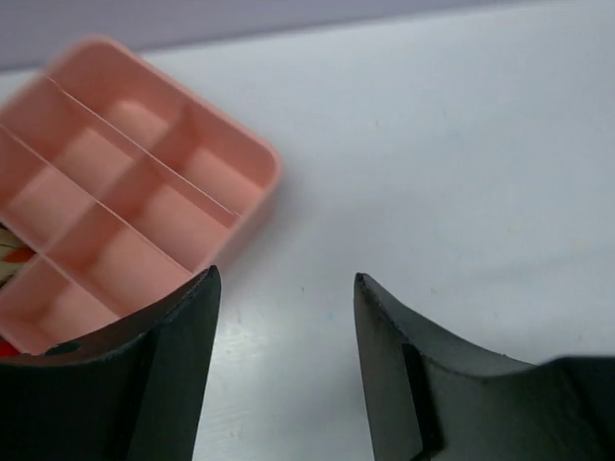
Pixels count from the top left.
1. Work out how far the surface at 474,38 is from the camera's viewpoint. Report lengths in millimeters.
490
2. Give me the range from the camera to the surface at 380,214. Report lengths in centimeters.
40.4
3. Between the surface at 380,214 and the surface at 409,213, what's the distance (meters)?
0.031
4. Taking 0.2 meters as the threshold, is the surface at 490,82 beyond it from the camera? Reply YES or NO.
YES.
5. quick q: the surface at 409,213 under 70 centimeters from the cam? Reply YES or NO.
YES.
